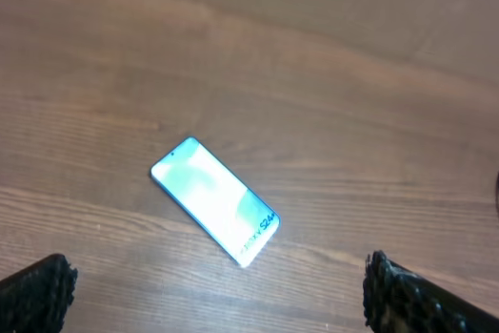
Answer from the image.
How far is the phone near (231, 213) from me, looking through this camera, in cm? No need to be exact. About 37 cm.
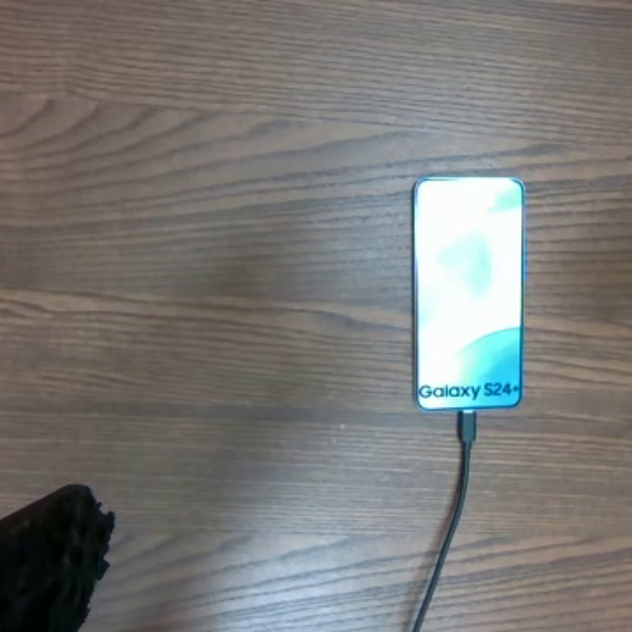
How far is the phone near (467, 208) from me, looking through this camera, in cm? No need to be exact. About 38 cm.
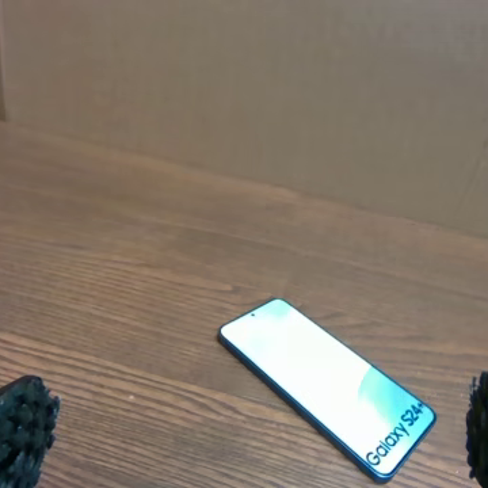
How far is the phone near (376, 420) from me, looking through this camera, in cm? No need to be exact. About 29 cm.
